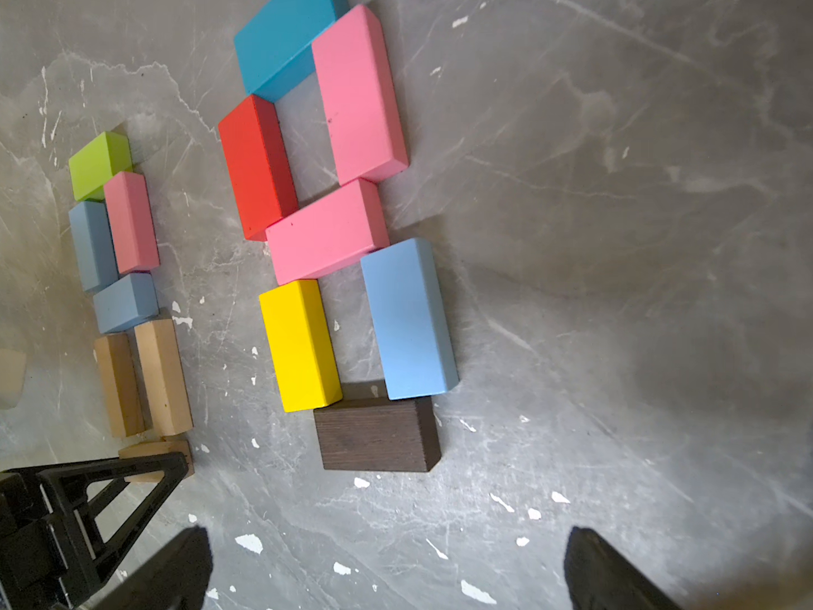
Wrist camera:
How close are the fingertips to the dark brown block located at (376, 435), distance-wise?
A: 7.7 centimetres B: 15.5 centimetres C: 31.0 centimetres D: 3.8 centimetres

A

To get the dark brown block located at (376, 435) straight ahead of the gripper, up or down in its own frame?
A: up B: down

B

